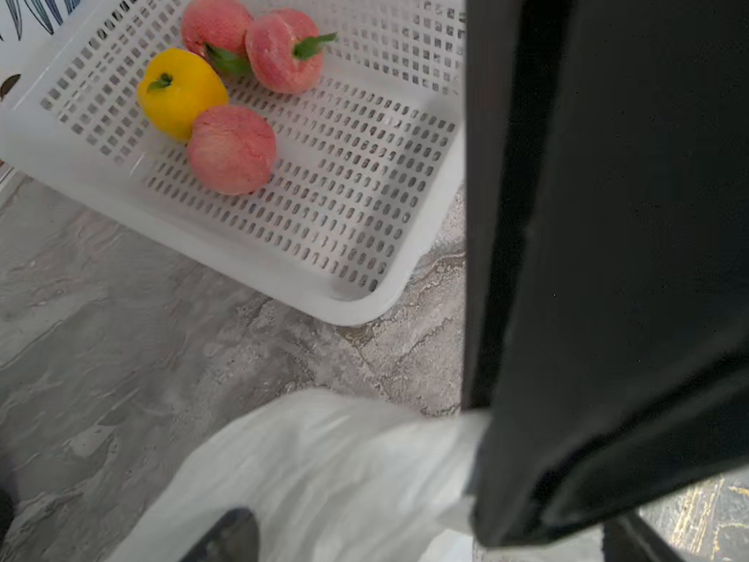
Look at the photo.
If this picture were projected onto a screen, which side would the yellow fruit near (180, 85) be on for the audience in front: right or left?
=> left
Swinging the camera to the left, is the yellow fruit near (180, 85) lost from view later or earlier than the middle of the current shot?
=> later
